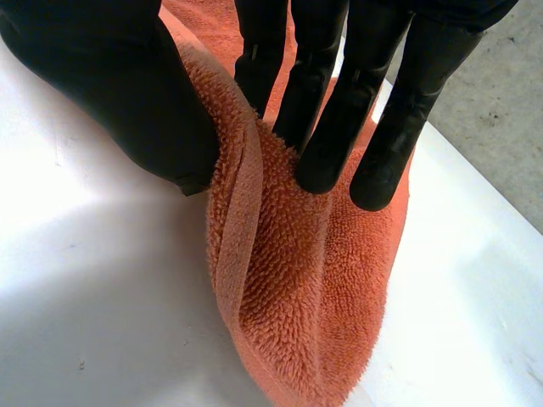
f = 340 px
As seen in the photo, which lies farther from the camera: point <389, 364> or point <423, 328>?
It would be point <423, 328>.
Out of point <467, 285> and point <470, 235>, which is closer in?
Point <467, 285>, it seems.
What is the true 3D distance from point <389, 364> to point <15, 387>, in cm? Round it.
That's roughly 17 cm.
